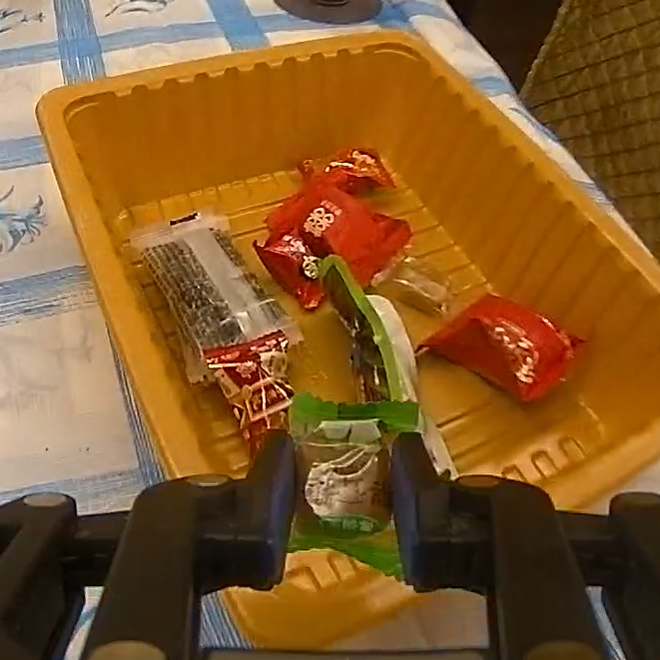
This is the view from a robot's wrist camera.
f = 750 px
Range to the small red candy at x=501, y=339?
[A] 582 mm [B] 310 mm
B
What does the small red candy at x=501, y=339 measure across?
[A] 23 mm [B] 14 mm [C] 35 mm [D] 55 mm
C
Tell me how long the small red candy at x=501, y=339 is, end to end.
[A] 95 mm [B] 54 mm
B
